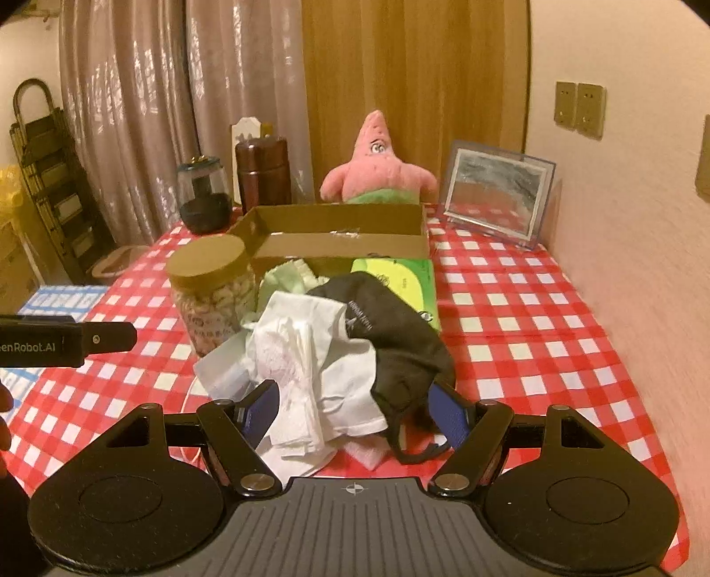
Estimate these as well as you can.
Could you estimate how far the point at (x=156, y=180) is from the camera? Report lengths in centimetres. No need to be exact. Leave out the unit. -> 158
i need the depth for the point at (x=384, y=551)
Report lengths in centimetres. No need to be exact. Leave out the unit. -> 4
How far into the scene is the point at (x=88, y=280), counting from the camera? Report lengths in centimetres. No need to be exact. Leave out the unit. -> 162
Distance of the point at (x=112, y=411) from the lens? Report lengths in centimetres. No need to be exact. Leave out the unit. -> 31
Distance from camera: which is greater, the point at (x=562, y=523) or the point at (x=372, y=369)? -> point at (x=372, y=369)
